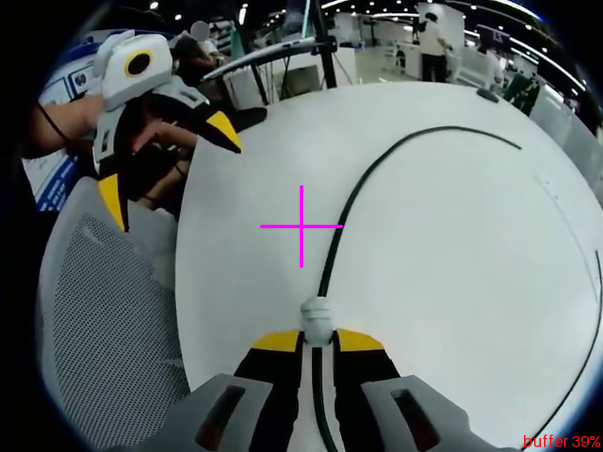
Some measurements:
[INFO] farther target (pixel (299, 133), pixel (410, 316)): pixel (299, 133)
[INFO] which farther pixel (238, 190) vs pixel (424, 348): pixel (238, 190)
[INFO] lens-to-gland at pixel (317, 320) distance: 4 inches
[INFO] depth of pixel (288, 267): 7 inches
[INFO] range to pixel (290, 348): 3 inches
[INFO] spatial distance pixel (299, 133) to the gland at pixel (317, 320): 11 inches
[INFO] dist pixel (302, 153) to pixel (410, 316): 9 inches
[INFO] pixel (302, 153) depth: 10 inches
